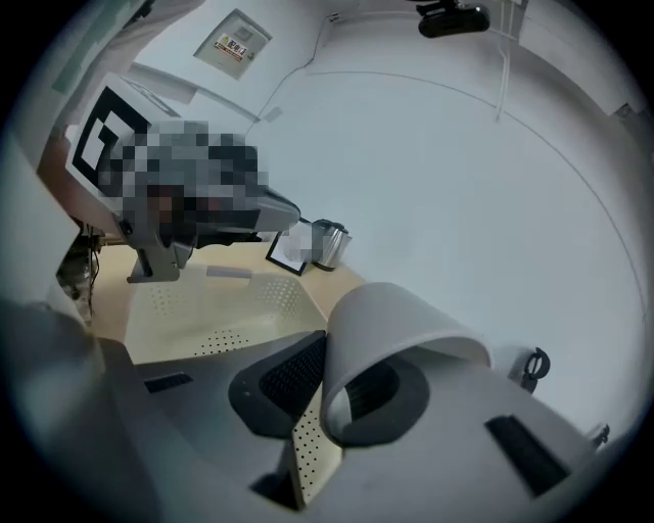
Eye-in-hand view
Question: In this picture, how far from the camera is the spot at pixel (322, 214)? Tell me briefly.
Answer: Around 101.8 cm.

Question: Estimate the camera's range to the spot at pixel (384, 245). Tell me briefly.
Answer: 83.9 cm from the camera.

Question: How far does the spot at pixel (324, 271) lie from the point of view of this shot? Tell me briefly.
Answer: Somewhere near 75.6 cm.

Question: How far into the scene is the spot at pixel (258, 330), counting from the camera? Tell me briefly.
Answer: The depth is 32.4 cm.

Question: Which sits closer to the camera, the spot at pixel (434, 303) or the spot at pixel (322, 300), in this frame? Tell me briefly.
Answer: The spot at pixel (322, 300) is closest.

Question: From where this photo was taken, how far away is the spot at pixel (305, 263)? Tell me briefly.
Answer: Around 61.8 cm.

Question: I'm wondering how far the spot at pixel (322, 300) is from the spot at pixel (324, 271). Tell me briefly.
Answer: It's about 22.6 cm.

